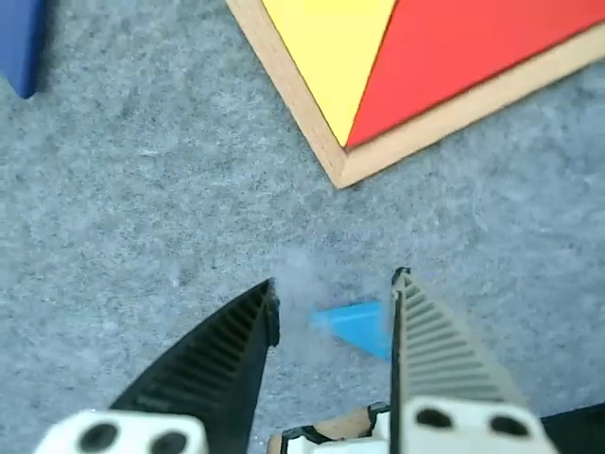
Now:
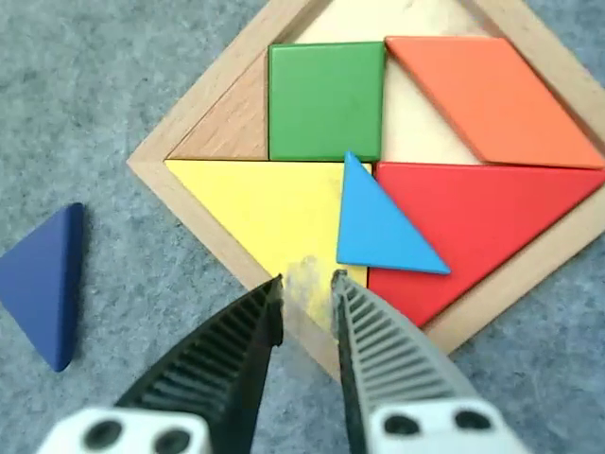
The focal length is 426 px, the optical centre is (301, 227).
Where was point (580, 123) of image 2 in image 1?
out of view
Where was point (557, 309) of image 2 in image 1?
[517, 130]
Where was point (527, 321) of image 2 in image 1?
[490, 135]
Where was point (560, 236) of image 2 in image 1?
[551, 58]
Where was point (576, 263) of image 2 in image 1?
[549, 91]
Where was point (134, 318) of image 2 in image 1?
[113, 57]
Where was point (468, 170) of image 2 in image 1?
out of view
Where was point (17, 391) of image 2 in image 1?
out of view
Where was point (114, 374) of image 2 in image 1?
[85, 115]
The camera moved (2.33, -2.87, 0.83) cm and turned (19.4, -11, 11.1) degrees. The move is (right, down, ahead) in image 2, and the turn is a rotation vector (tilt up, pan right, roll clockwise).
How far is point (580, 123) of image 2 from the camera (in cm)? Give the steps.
In image 1: out of view, so can't triangulate
Depth by eye ~ 12.5 cm
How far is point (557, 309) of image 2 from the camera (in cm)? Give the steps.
In image 1: (517, 130)
Lens distortion: small
Without the rotation = (517, 130) rotated by (-19.4, 11, -11.1) degrees = (610, 221)
Parallax in y = 221 - 309 = -88 px
Pixels from centre = 221 - 227 = -6 px
Depth = (focal length * move down - pixels from centre * move ahead) / parallax = (426 * (-2.87) - (-6) * 0.83) / (-88) = (-1222.62 - (-4.98)) / (-88) = -1217.64 / (-88) = 13.8 cm
